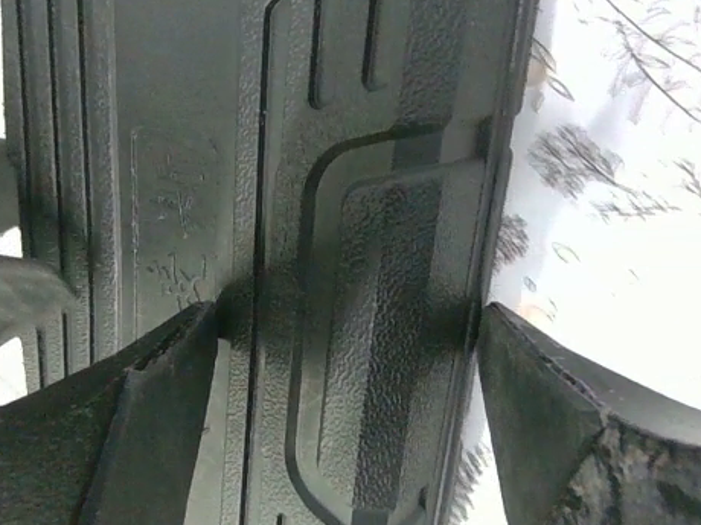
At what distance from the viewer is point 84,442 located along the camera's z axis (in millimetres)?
82

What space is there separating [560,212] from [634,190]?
0.020 meters

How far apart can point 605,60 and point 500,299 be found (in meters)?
0.072

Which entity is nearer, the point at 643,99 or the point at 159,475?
the point at 159,475

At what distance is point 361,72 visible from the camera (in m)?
0.113

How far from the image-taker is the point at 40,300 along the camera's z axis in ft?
0.511

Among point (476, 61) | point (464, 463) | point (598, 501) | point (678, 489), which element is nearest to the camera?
point (678, 489)

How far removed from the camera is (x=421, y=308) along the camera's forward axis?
0.124 metres

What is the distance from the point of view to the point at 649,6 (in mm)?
142

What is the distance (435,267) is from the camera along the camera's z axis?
122 mm

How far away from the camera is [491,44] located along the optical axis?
0.114 m

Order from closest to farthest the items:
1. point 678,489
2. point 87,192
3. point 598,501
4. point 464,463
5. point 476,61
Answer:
1. point 678,489
2. point 598,501
3. point 476,61
4. point 87,192
5. point 464,463

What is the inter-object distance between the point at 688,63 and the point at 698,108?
0.037 feet

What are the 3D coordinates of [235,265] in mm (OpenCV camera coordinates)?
(-27, 1, 140)

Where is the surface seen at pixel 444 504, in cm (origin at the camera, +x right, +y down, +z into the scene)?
(2.4, 6.3, 15.7)

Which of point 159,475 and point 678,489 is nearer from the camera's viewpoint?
point 678,489

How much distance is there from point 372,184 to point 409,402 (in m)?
0.048

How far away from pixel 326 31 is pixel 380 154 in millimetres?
26

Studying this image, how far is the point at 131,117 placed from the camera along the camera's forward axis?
0.148 meters

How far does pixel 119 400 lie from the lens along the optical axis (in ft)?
0.310

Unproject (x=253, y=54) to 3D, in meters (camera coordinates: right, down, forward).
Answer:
(-0.020, -0.044, 0.125)

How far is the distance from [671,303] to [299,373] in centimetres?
9.9
